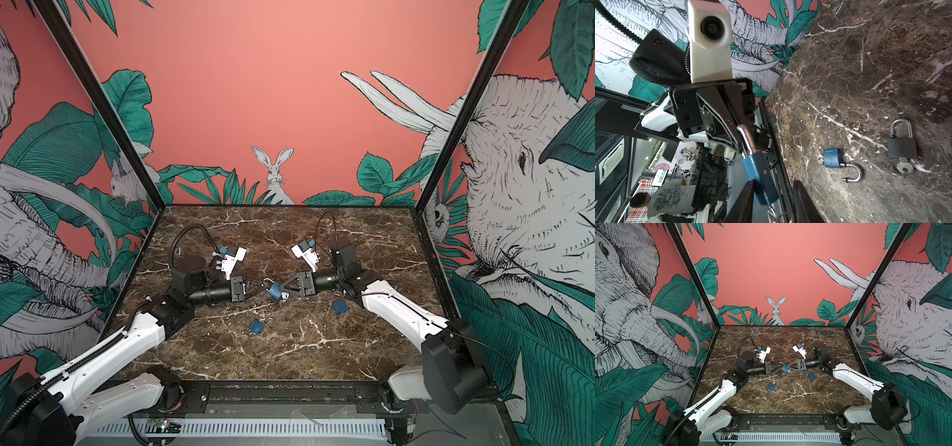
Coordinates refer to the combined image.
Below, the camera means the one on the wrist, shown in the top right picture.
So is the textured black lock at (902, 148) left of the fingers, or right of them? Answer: Going by the photo, right.
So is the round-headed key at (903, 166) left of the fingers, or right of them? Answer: Going by the photo, right.
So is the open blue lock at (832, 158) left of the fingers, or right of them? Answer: Going by the photo, right.
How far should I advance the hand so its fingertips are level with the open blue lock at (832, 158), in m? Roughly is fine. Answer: 0.14 m or so.
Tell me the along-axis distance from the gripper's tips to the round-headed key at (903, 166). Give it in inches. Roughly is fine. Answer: 3 in in the pointing direction.
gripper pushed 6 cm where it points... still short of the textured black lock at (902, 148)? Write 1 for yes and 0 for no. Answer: 1
